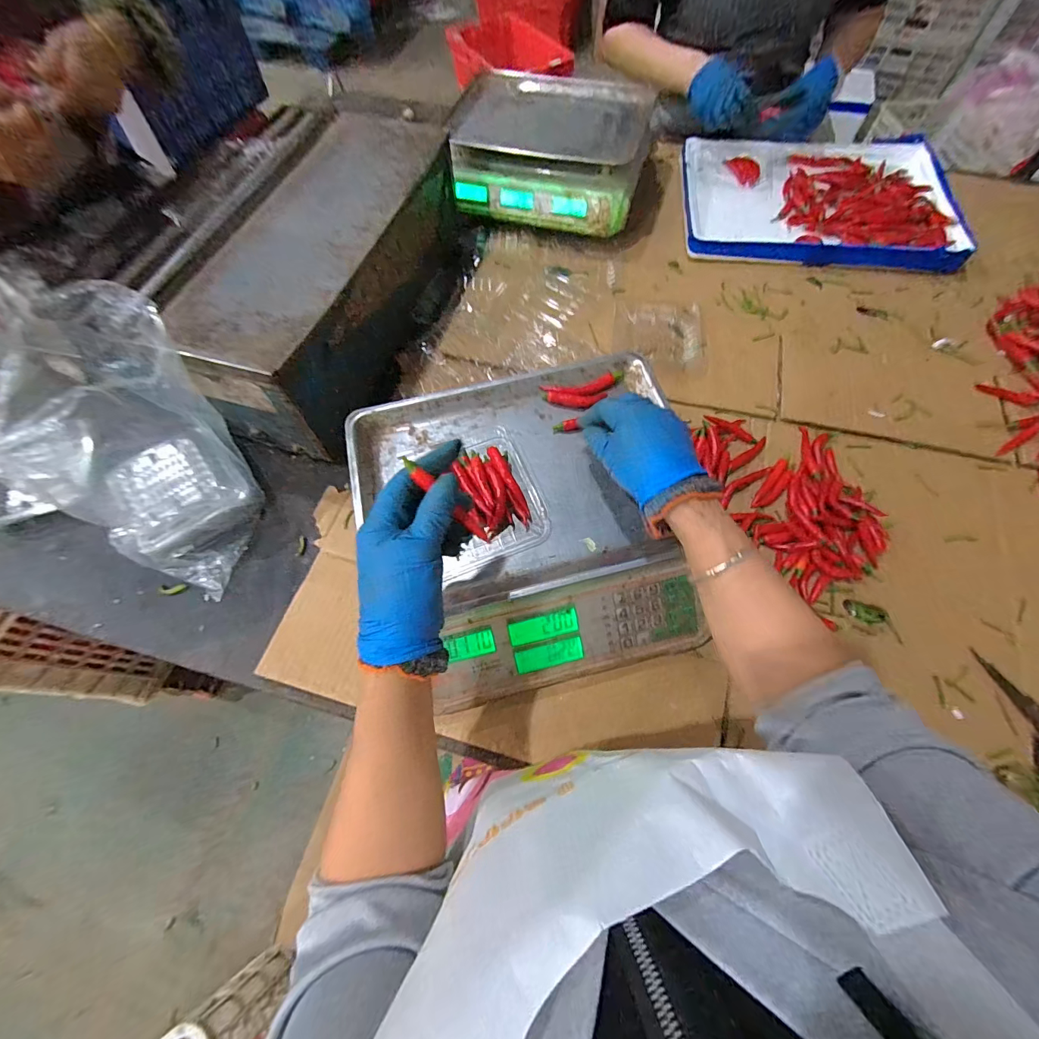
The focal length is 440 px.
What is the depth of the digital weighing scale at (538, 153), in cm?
78.4
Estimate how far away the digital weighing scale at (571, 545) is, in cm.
47.2
